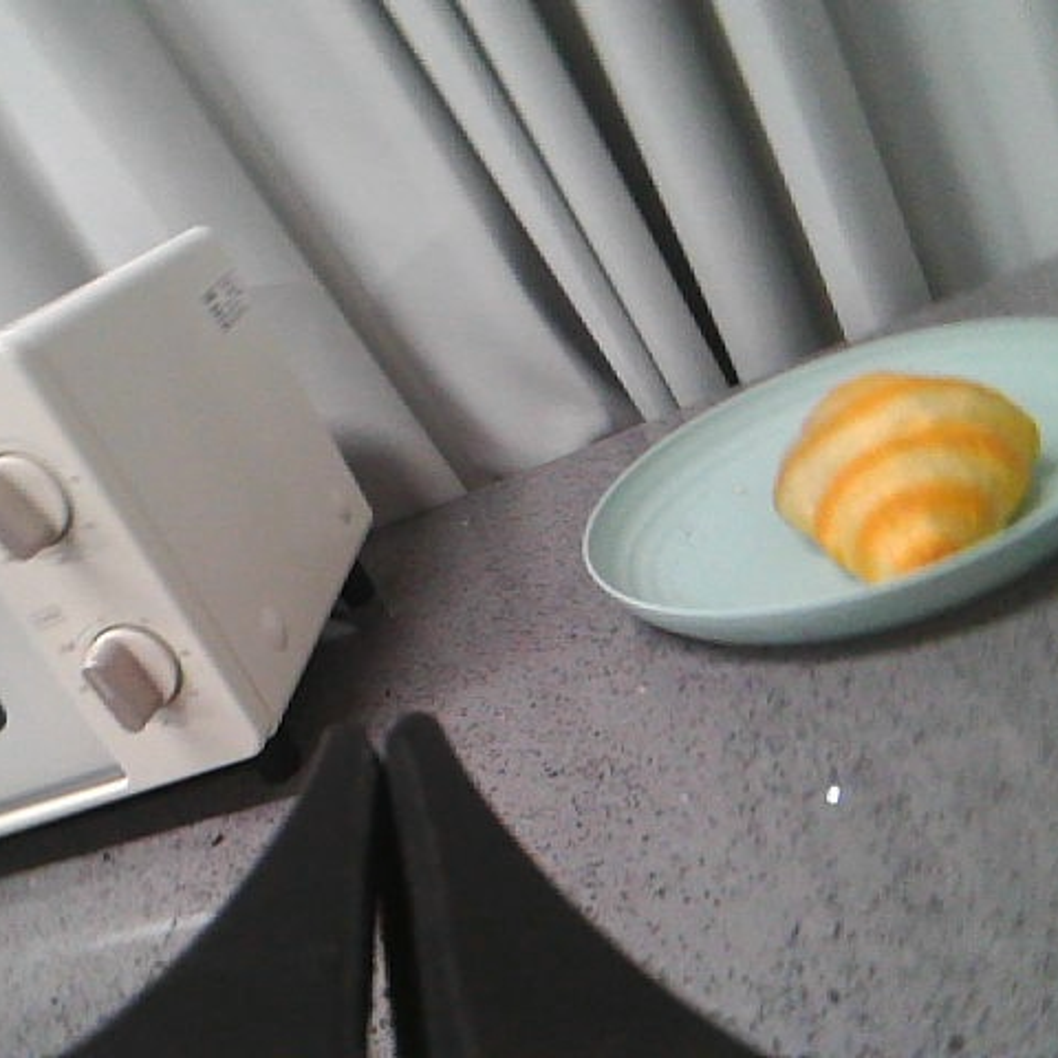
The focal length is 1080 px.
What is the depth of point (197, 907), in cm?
38.7
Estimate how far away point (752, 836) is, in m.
0.291
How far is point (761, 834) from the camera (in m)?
0.289
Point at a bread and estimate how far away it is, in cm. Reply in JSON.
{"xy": [909, 477], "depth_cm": 33.7}
